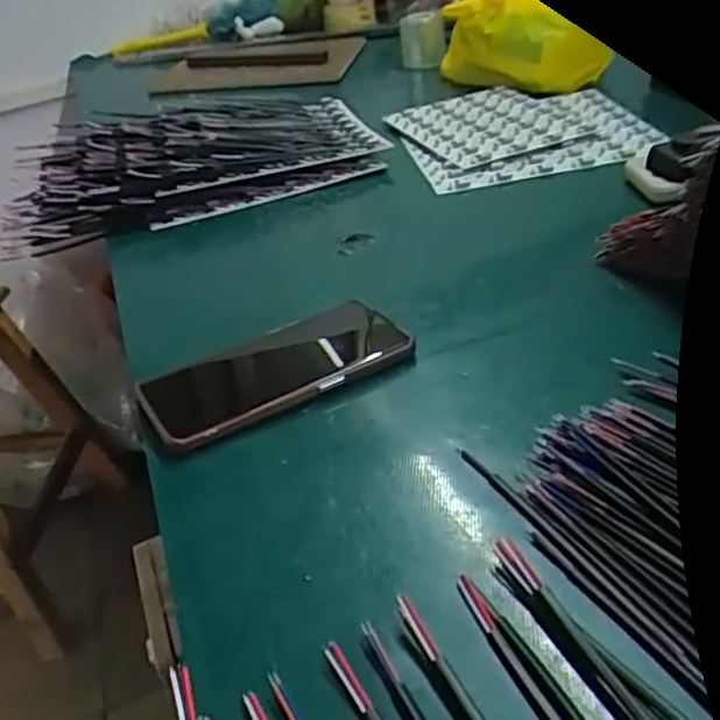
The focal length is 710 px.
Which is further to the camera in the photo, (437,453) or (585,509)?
(437,453)

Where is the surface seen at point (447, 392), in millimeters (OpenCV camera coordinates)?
(52, 19, 419)

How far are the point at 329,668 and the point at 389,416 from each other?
15.7 cm

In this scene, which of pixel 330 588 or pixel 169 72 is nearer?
pixel 330 588

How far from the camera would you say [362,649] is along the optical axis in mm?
286

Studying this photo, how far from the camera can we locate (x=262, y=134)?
746 mm

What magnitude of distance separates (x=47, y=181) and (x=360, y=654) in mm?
669

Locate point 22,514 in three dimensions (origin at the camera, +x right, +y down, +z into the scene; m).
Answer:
(-0.682, 0.312, 1.437)

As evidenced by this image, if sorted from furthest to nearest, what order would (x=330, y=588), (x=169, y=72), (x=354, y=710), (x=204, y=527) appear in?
(x=169, y=72) → (x=204, y=527) → (x=330, y=588) → (x=354, y=710)

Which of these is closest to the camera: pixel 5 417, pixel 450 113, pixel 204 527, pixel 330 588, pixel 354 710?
pixel 354 710

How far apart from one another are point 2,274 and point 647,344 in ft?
4.078

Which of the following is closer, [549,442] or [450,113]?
[549,442]

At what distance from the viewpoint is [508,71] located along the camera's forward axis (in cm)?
81.9

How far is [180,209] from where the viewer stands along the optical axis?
0.682 m

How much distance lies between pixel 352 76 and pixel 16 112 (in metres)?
0.627

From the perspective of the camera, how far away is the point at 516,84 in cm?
82.4

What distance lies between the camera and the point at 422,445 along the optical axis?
0.381 meters

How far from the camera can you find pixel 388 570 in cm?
31.6

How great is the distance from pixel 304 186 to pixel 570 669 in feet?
1.742

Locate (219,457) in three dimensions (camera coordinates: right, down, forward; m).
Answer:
(-0.076, 0.053, 0.387)

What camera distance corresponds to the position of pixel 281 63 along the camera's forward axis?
1.040 meters

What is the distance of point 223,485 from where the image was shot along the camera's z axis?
368 millimetres

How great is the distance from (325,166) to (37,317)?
2.863ft
